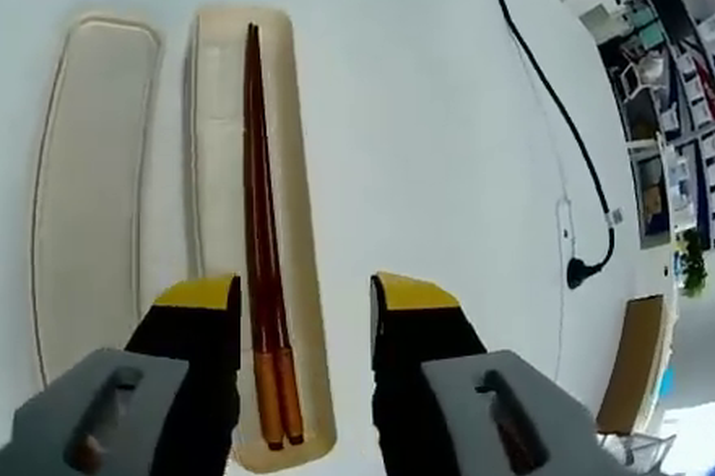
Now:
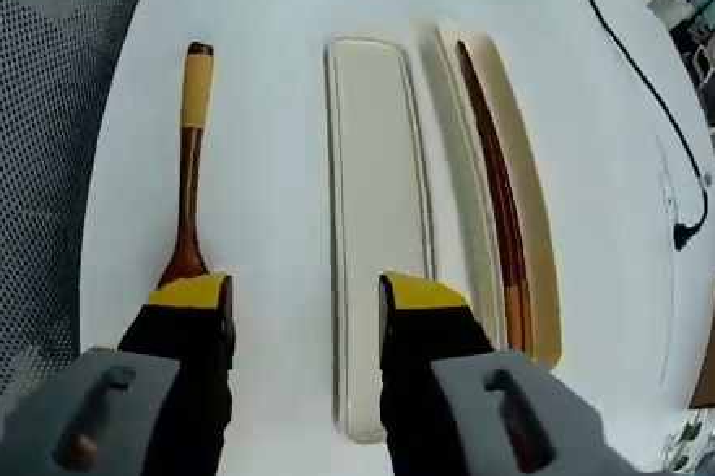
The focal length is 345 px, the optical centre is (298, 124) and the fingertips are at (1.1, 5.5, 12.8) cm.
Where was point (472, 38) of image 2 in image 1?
[267, 20]
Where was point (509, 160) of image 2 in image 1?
[278, 183]
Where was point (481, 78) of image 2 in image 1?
[265, 72]
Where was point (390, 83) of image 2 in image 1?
[132, 74]
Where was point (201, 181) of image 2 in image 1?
out of view
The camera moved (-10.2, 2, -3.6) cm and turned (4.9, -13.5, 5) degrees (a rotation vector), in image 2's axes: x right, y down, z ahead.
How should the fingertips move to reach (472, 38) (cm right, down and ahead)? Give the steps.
In image 1: (267, 20)
Lens distortion: too large to triangulate
Estimated depth ≈ 22.4 cm
Right of the camera ≈ 12.7 cm
Down from the camera ≈ -6.4 cm
From the fingertips = (right, down, depth) - fingertips = (12.7, -6.4, 22.4) - (1.1, 5.5, 12.8) = (11.6, -11.9, 9.6) cm
Is that point where the fingertips would close? no
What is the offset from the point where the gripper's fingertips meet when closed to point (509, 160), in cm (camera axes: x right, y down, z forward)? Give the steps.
In image 1: (278, 183)
Lens distortion: too large to triangulate
Estimated depth ≈ 19.3 cm
Right of the camera ≈ 13.7 cm
Down from the camera ≈ 2.3 cm
From the fingertips = (right, down, depth) - fingertips = (13.7, 2.3, 19.3) - (1.1, 5.5, 12.8) = (12.6, -3.2, 6.5) cm
Is that point where the fingertips would close? no
